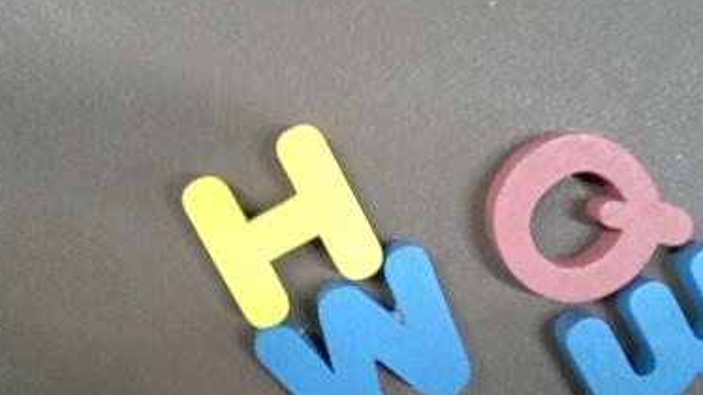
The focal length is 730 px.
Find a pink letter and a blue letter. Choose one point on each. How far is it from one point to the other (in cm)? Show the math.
Pink letter: at (643, 222), depth ≈ 14.0 cm
Blue letter: at (412, 339), depth ≈ 14.2 cm
Difference across the image ≈ 5.0 cm
Depth difference = 14.2 − 14.0 = 0.2 cm
Distance = √(difference across the image² + depth difference²) = √(5.0² + 0.2²) = 5.0 cm
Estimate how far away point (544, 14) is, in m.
0.14
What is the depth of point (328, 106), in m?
0.14
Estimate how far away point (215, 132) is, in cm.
14.3
